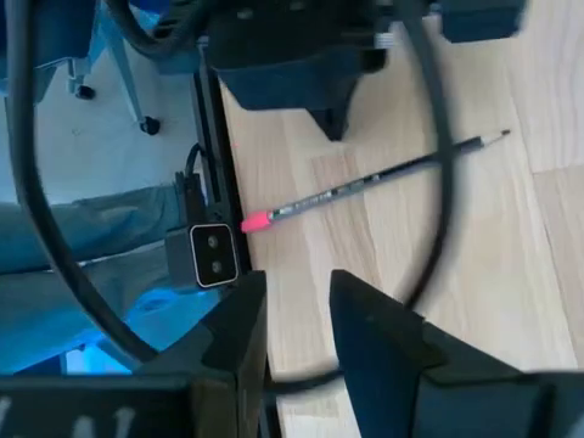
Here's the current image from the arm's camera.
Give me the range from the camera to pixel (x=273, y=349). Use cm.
Depth: 29.8 centimeters.
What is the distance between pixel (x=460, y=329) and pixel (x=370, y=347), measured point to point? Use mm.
Estimated: 190 millimeters.
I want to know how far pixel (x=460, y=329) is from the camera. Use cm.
The camera is 24.2 centimeters from pixel (x=460, y=329).
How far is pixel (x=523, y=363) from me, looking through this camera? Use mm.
Maybe 229 millimeters.
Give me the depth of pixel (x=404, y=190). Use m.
Depth: 0.255 meters.
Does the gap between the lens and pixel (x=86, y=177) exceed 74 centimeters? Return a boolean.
True
